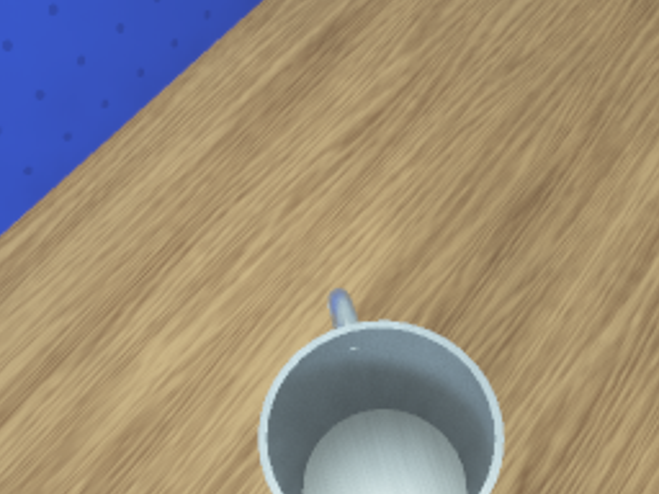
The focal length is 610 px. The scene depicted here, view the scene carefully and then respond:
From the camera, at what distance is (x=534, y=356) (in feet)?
1.04

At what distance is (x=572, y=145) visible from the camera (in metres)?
0.39

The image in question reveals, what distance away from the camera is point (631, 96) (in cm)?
41.2

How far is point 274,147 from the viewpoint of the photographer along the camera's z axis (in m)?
0.42

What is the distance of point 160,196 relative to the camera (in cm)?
40.5

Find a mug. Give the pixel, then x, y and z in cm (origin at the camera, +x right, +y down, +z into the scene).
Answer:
(382, 438), at (2.7, 9.7, 29.5)

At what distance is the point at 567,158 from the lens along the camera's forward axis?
38.9 centimetres

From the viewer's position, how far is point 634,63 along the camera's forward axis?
42.9cm

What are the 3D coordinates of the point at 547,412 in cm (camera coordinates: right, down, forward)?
(11.1, 8.5, 29.8)

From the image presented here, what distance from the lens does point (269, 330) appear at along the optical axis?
0.34 meters
